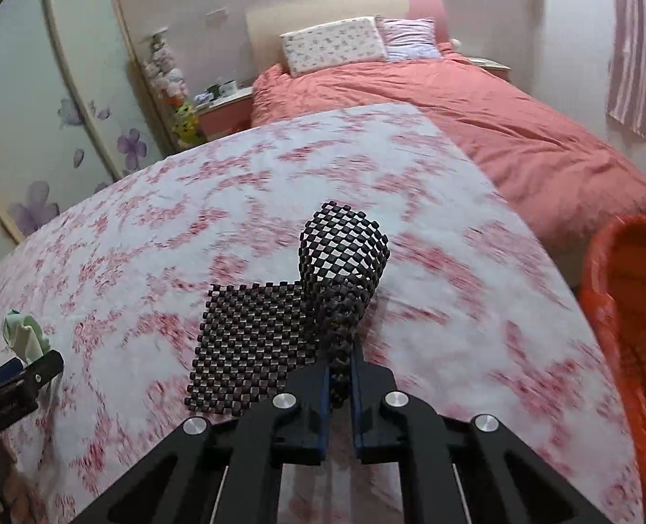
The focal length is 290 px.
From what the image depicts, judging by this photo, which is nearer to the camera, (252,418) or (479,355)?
(252,418)

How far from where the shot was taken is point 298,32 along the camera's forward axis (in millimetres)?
1458

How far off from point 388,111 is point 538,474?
362 millimetres

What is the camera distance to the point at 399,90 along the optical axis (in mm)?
1128

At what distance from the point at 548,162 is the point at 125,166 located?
6.610ft

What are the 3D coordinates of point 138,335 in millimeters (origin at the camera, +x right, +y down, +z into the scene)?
(-119, 46, 154)

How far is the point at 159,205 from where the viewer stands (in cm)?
25.5

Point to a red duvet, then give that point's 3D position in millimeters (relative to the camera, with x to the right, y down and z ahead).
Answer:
(482, 117), at (583, -551, 864)

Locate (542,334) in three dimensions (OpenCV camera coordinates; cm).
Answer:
(11.2, 3.7, 11.4)

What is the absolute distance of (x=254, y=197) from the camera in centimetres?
22.4

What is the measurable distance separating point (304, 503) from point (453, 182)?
225mm

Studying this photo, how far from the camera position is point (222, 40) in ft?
5.005

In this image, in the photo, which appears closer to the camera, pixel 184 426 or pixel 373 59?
pixel 184 426

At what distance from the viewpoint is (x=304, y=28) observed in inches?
58.88

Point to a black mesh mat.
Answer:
[304,314]

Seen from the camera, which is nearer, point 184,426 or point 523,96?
point 184,426

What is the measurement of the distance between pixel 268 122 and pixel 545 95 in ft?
8.823

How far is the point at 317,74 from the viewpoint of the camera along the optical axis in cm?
148.7

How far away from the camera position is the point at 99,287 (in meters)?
0.194
